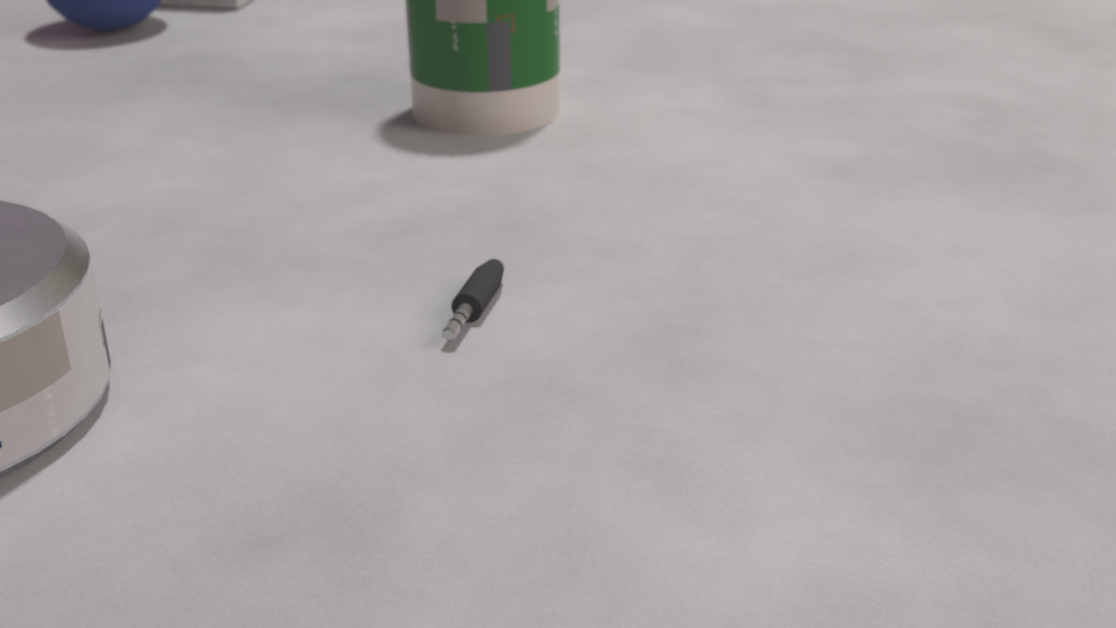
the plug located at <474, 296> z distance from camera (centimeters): 32
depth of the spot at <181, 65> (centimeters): 52
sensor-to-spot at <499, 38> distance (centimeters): 43
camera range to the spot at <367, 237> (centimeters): 37
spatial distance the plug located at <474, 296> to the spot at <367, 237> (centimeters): 6
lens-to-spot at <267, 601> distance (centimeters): 23
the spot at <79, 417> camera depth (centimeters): 28
